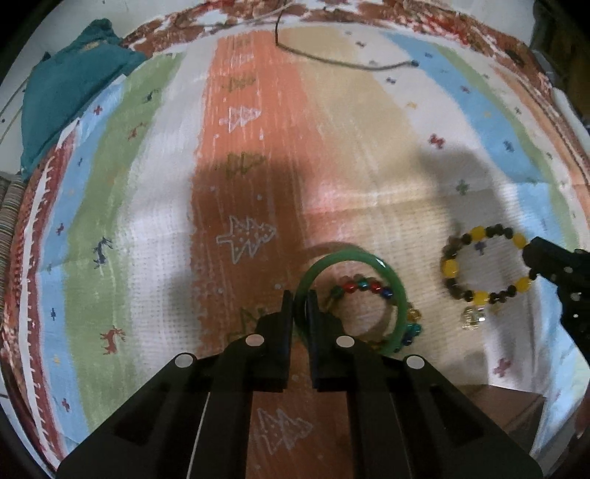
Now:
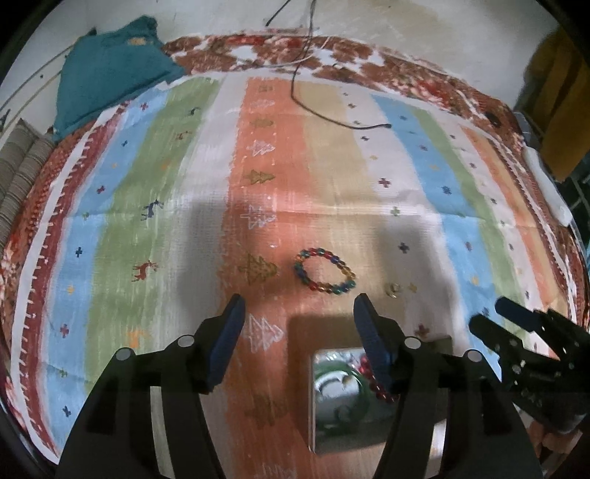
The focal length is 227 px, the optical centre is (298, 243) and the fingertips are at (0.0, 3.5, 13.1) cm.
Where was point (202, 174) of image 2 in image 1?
[157, 180]
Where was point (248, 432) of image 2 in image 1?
out of view
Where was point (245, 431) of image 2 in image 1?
out of view
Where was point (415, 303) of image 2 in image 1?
[498, 332]
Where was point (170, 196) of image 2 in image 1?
[116, 227]
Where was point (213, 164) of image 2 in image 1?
[172, 159]
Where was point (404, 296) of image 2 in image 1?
[486, 324]
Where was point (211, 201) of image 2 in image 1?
[170, 223]
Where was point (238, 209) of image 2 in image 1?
[211, 227]
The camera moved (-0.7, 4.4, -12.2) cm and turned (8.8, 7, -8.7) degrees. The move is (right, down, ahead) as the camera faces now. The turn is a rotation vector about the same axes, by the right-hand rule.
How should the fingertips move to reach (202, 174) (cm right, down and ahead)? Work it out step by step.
Match in image 1: (157, 180)
Lens distortion: too large to triangulate
Estimated depth: about 28.7 cm
Right of the camera: about -13.5 cm
Down from the camera: about -9.6 cm
From the fingertips = (right, down, depth) - fingertips = (-13.5, -9.6, 28.7) - (0.0, 3.5, 13.1) = (-13.5, -13.1, 15.6) cm
Would closing now pinch that exact spot? no
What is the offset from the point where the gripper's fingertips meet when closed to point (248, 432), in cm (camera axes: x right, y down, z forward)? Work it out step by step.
Match in image 1: out of view, so can't triangulate
Estimated depth: about 15.8 cm
Right of the camera: about -4.9 cm
Down from the camera: about 18.2 cm
From the fingertips = (right, down, depth) - fingertips = (-4.9, 18.2, 15.8) - (0.0, 3.5, 13.1) = (-4.9, 14.7, 2.7) cm
Would closing now pinch that exact spot? no
